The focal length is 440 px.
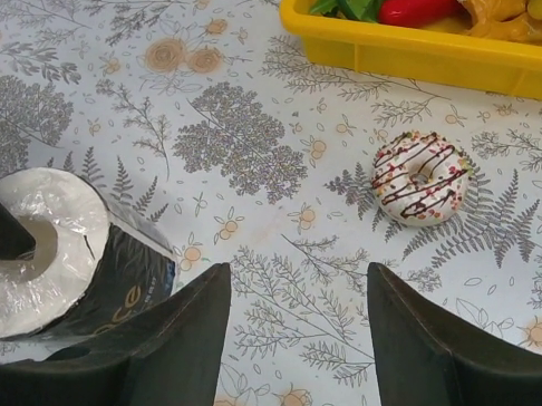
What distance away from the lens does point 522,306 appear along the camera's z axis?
0.932 feet

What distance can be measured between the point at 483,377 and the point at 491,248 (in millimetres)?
283

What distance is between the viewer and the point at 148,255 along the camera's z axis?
0.294 meters

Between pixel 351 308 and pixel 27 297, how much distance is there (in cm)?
20.0

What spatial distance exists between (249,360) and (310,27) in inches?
9.65

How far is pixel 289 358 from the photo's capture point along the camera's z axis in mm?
301

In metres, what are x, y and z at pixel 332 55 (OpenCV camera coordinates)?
(0.052, -0.122, 0.363)

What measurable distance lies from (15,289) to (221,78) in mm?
241

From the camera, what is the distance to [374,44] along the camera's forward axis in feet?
1.042

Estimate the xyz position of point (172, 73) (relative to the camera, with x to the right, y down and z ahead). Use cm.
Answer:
(-9.0, -11.9, 41.2)

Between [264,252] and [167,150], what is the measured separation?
0.127 m

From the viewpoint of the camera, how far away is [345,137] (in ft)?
1.165

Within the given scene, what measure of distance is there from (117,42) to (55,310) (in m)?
0.294

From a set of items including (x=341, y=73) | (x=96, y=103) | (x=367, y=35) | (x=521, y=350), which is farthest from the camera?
(x=96, y=103)

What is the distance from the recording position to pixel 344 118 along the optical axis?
0.361m

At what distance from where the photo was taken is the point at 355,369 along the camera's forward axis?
29.0 cm

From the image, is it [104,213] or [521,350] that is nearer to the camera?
[521,350]

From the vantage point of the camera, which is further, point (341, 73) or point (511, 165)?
point (341, 73)

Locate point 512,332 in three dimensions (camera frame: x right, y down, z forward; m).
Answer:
(0.162, 0.087, 0.279)

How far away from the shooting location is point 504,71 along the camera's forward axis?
1.027ft

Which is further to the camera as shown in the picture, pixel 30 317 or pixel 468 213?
pixel 468 213

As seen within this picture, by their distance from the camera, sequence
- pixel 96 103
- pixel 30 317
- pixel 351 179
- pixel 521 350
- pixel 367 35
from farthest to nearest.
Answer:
1. pixel 96 103
2. pixel 351 179
3. pixel 367 35
4. pixel 30 317
5. pixel 521 350

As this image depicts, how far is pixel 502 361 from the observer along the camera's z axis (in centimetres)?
6.5
